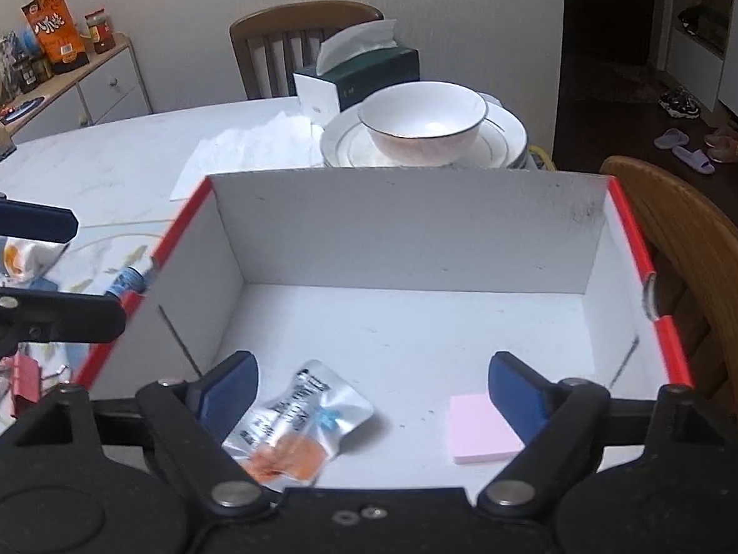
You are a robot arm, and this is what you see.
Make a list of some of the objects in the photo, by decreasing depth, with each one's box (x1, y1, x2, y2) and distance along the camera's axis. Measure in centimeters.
1. white cabinet: [666, 28, 723, 110], 206.5 cm
2. purple slipper: [654, 128, 689, 150], 189.6 cm
3. purple slipper: [672, 146, 715, 175], 172.4 cm
4. white cabinet: [98, 89, 151, 124], 126.1 cm
5. wooden chair: [230, 1, 383, 99], 115.6 cm
6. white cabinet: [79, 49, 141, 123], 111.6 cm
7. glass jar: [85, 8, 116, 54], 110.3 cm
8. white cabinet: [13, 86, 89, 145], 95.7 cm
9. green tissue box: [294, 47, 420, 126], 52.2 cm
10. white plate: [320, 104, 527, 168], 43.7 cm
11. white bowl: [358, 81, 488, 167], 43.3 cm
12. white cardboard box: [79, 168, 689, 498], 35.3 cm
13. clear plastic snack packet: [223, 360, 374, 491], 25.3 cm
14. pink sticky note pad: [448, 394, 523, 464], 25.2 cm

